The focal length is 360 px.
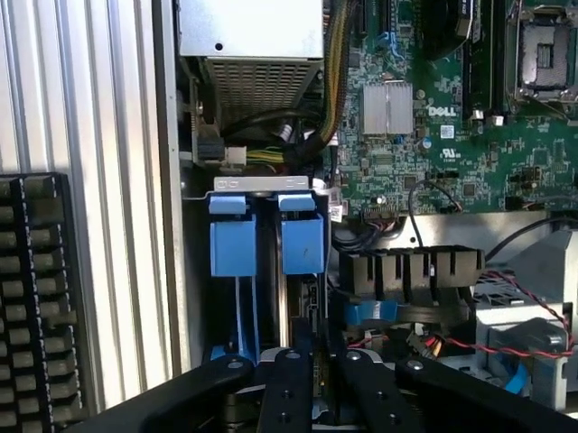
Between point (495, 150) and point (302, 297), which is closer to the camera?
point (302, 297)

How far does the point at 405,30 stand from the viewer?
30.9cm

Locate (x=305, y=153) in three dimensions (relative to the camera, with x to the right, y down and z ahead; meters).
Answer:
(0.012, -0.045, 0.239)

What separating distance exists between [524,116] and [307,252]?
287 millimetres

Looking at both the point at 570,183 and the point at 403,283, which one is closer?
the point at 403,283

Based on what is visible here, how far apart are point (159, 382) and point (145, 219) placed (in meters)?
0.15

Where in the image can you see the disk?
[302, 307]

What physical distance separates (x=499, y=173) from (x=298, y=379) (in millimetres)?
321

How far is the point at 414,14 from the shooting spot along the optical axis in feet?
1.01

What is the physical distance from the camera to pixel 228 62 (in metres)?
0.16

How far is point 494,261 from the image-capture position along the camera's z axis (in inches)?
13.05

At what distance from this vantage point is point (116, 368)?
1.070 ft

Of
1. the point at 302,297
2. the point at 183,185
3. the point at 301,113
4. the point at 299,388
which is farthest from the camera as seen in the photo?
the point at 301,113

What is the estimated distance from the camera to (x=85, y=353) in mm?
304

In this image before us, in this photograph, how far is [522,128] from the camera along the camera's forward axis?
33.0 centimetres

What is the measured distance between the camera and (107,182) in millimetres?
309

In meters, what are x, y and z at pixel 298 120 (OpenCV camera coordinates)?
(0.009, -0.087, 0.307)

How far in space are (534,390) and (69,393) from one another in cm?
33.7
